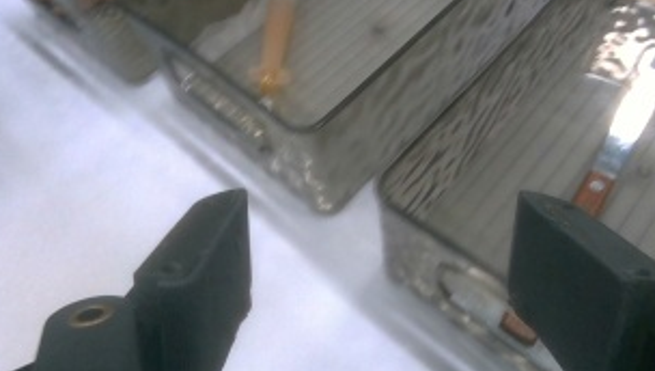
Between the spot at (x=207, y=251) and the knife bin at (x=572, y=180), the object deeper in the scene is the knife bin at (x=572, y=180).
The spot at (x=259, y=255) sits 0.249 m from the camera.
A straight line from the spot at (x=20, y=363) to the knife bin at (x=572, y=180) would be 0.300 m long.
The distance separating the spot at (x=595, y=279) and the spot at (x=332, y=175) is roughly 0.160 m.
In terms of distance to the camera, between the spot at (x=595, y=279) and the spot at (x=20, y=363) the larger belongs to the spot at (x=20, y=363).
